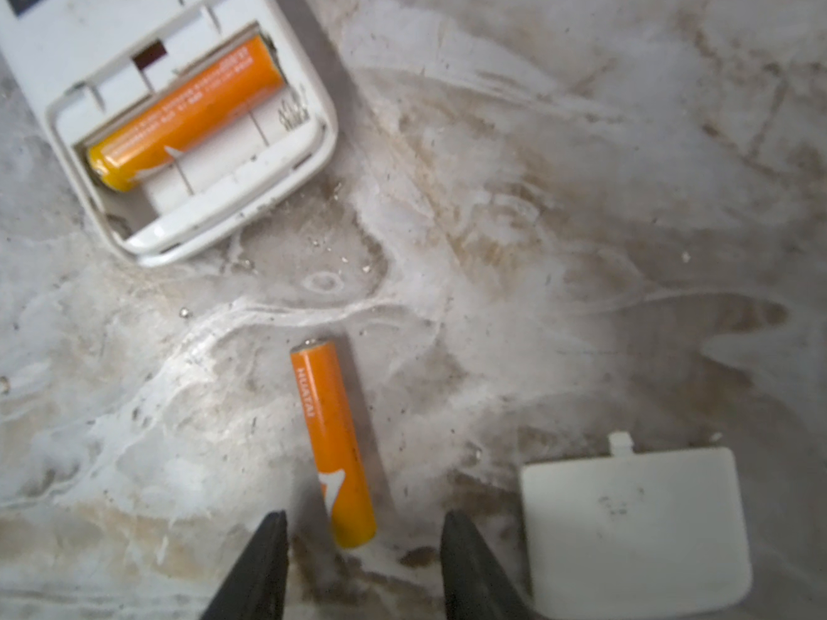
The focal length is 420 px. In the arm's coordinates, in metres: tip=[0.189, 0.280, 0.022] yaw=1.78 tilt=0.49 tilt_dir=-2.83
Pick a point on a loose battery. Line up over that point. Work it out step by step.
Loose battery: pixel (333, 442)
Where the gripper would land: (360, 535)
Offset right in the picture ≈ -0.005 m
Offset up in the picture ≈ 0.019 m
Picture right, in the arm's axes = (cos(yaw), sin(yaw)) = (cos(1.78), sin(1.78)) = (-0.208, 0.978)
Picture up, in the arm's axes = (-sin(yaw), cos(yaw)) = (-0.978, -0.208)
Move = offset right · picture right + offset up · picture up = -0.005 · (-0.208, 0.978) + 0.019 · (-0.978, -0.208) = (-0.018, -0.009) m
New position = tip + move = (0.189, 0.280) + (-0.018, -0.009) = (0.171, 0.271) m
Distance to move = √((-0.018)² + (-0.009)²) = 0.02012 m
Lined up already (within 0.02 m)? 0.02012 ≥ 0.02, so no
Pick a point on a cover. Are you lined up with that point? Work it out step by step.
Cover: pixel (633, 533)
Where the gripper would land: (360, 535)
Offset right in the picture ≈ 0.061 m
Offset up in the picture ≈ -0.001 m
Picture right, in the arm's axes = (cos(yaw), sin(yaw)) = (cos(1.78), sin(1.78)) = (-0.208, 0.978)
Picture up, in the arm's axes = (-sin(yaw), cos(yaw)) = (-0.978, -0.208)
Move = offset right · picture right + offset up · picture up = 0.061 · (-0.208, 0.978) + (-0.001) · (-0.978, -0.208) = (-0.012, 0.060) m
New position = tip + move = (0.189, 0.280) + (-0.012, 0.060) = (0.177, 0.340) m
Distance to move = √((-0.012)² + 0.060²) = 0.061 m
Lined up (within 0.02 m)? 0.061 ≥ 0.02, so no
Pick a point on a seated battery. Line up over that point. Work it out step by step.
Seated battery: pixel (184, 110)
Where the gripper would land: (360, 535)
Offset right in the picture ≈ -0.034 m
Offset up in the picture ≈ 0.085 m
Picture right, in the arm's axes = (cos(yaw), sin(yaw)) = (cos(1.78), sin(1.78)) = (-0.208, 0.978)
Picture up, in the arm's axes = (-sin(yaw), cos(yaw)) = (-0.978, -0.208)
Move = offset right · picture right + offset up · picture up = -0.034 · (-0.208, 0.978) + 0.085 · (-0.978, -0.208) = (-0.076, -0.051) m
New position = tip + move = (0.189, 0.280) + (-0.076, -0.051) = (0.113, 0.229) m
Distance to move = √((-0.076)² + (-0.051)²) = 0.092 m
Lined up already (within 0.02 m)? 0.092 ≥ 0.02, so no
